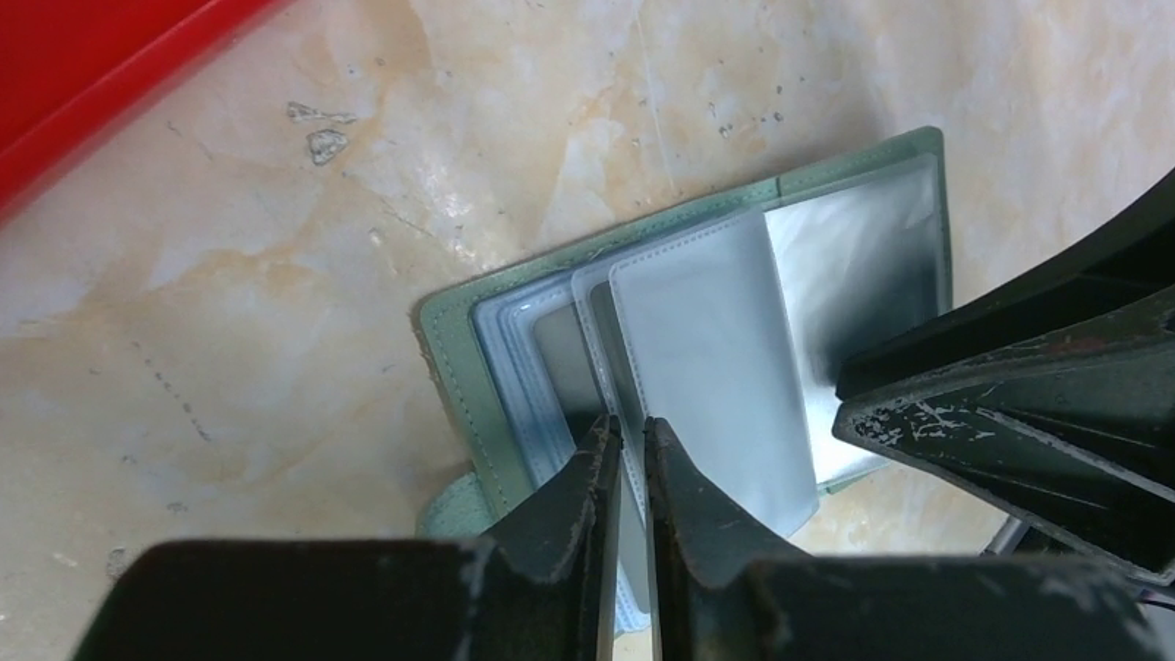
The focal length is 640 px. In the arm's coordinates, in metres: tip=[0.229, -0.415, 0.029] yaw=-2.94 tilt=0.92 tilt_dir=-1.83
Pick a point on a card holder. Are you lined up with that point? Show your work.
Card holder: pixel (705, 345)
Spot straight below the gripper: (631, 433)
Error right in the image ≈ 0.028 m
Error up in the image ≈ 0.020 m
Image right, in the arm's axes = (cos(yaw), sin(yaw)) = (cos(-2.94), sin(-2.94)) = (-0.980, -0.200)
Image up, in the arm's axes = (-sin(yaw), cos(yaw)) = (0.200, -0.980)
Move = error right * image right + error up * image up = 0.028 * (-0.980, -0.200) + 0.020 * (0.200, -0.980) = (-0.023, -0.025) m
New position = tip + move = (0.229, -0.415) + (-0.023, -0.025) = (0.206, -0.440) m
Distance to move = sqrt((-0.023)^2 + (-0.025)^2) = 0.034 m
Lined up (within 0.02 m)? 0.034 >= 0.02, so no
